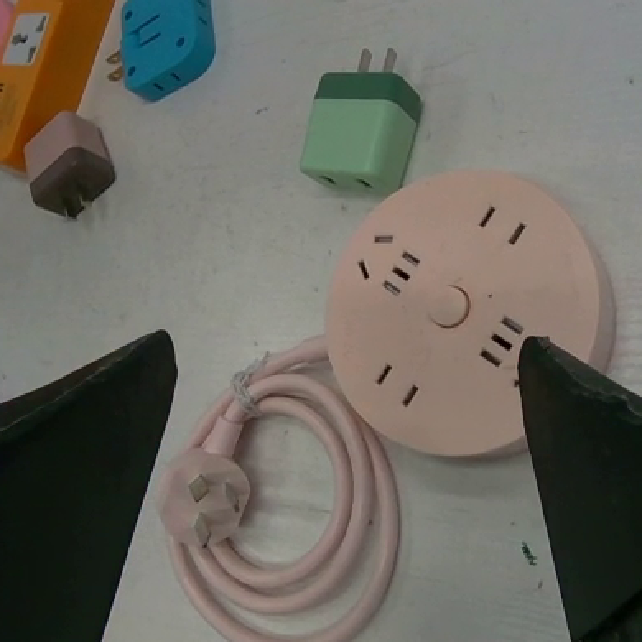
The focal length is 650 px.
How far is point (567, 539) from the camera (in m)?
0.114
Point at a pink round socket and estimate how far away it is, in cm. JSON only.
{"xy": [471, 310], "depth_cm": 21.9}
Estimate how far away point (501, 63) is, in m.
0.268
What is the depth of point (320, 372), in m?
0.272
